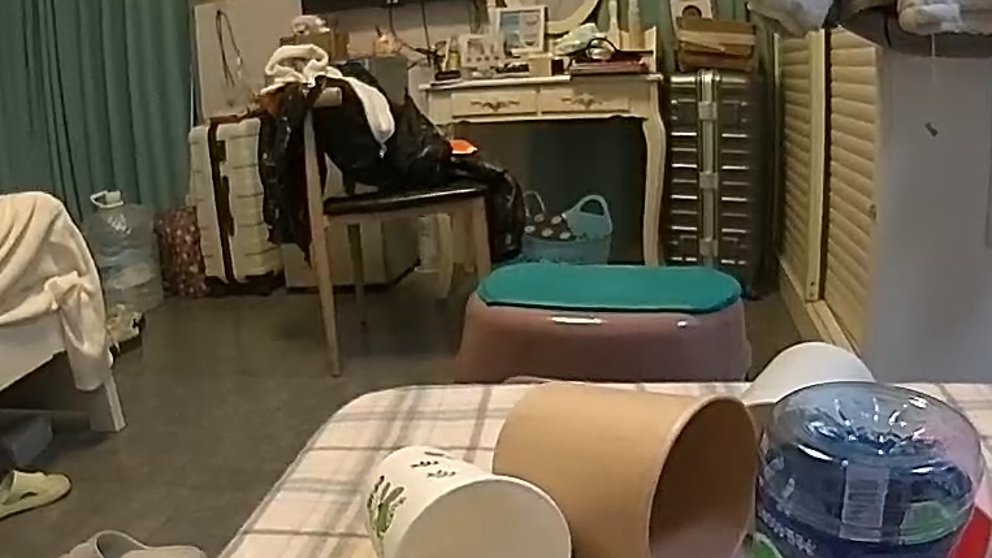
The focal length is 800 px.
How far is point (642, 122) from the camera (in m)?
2.47
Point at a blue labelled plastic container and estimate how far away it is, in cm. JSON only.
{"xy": [869, 480], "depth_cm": 20.5}
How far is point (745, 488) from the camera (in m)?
0.35
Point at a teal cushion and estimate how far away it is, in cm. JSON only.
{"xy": [514, 286], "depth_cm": 94.8}
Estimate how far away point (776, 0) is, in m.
0.92
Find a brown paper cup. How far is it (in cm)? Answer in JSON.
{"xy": [652, 480], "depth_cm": 28.4}
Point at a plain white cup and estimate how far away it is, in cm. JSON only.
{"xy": [471, 544], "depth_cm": 29.1}
